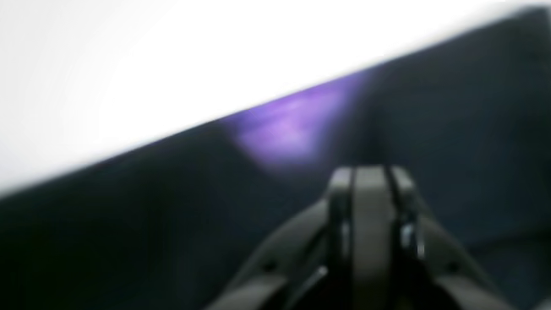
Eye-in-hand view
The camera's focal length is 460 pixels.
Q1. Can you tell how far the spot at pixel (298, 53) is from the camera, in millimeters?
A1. Approx. 247 millimeters.

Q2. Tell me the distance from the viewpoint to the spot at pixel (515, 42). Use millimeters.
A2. Approx. 307 millimeters.

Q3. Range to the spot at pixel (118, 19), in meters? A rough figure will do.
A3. Approx. 0.22 meters.

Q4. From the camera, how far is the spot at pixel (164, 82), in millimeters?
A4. Approx. 221 millimeters.

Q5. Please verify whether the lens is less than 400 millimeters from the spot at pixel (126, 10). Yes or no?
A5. Yes.

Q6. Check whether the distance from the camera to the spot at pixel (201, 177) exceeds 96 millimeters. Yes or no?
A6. Yes.

